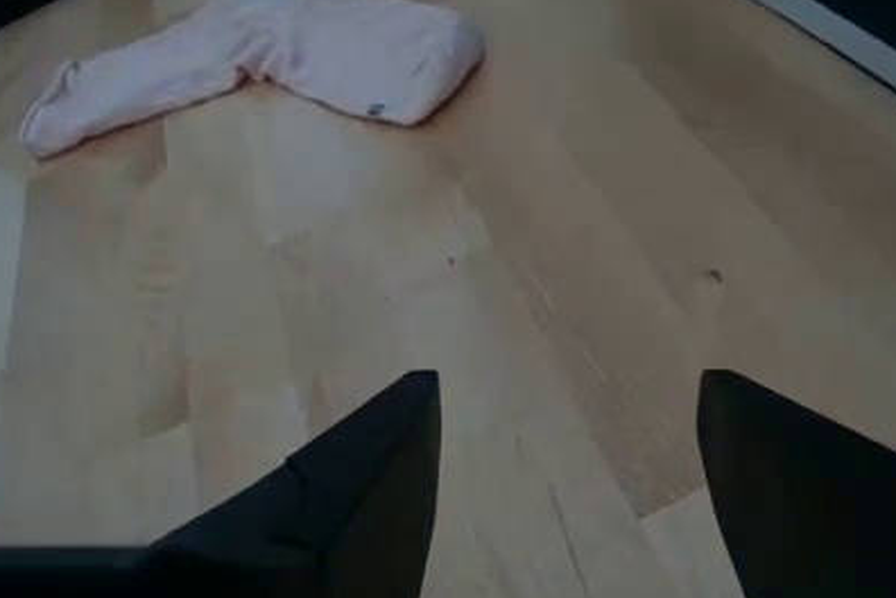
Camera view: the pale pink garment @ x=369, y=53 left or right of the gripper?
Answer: left
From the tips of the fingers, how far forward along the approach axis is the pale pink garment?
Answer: approx. 28.7 centimeters
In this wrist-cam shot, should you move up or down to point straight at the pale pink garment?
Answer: up
